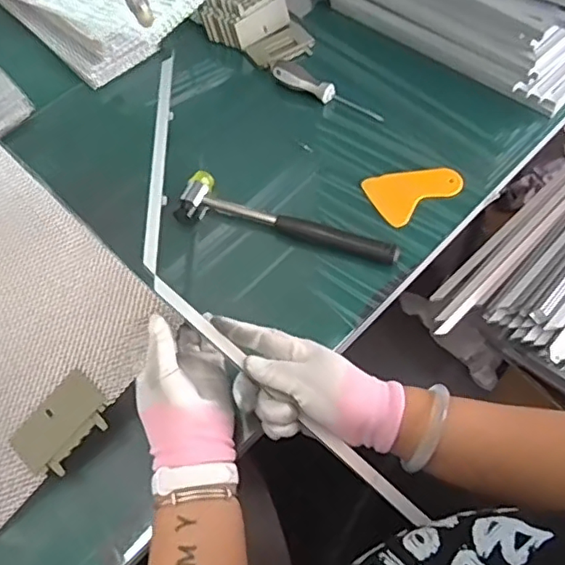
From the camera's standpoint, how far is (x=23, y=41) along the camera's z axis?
2.682 ft

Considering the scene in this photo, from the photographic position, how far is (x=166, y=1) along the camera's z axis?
0.72 metres

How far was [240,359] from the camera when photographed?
0.50m

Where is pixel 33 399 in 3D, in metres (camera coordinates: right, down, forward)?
(-0.220, 0.104, 0.511)

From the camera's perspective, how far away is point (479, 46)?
0.65m

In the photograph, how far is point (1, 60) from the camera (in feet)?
2.66

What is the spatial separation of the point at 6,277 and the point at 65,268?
0.07 meters

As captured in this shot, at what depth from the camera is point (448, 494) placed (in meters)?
0.48

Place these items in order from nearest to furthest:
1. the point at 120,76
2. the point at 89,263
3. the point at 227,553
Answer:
the point at 227,553, the point at 89,263, the point at 120,76

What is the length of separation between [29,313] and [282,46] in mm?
476

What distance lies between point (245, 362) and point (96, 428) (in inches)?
5.53

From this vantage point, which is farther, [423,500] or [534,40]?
[534,40]

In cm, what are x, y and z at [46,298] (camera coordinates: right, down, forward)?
(-22.0, 1.5, 53.9)

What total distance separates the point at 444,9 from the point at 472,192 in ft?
0.89

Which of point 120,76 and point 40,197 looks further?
point 120,76

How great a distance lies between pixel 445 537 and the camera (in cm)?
34.8

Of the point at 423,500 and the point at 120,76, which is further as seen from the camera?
the point at 120,76

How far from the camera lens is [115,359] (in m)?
0.51

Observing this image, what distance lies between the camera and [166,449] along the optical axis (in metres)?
0.45

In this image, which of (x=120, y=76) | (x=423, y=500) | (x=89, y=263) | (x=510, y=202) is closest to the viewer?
(x=423, y=500)

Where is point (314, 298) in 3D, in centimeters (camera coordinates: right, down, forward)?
(3.9, 2.0, 72.2)

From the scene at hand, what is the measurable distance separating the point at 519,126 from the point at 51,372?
59.5cm

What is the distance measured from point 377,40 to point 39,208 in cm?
49.8
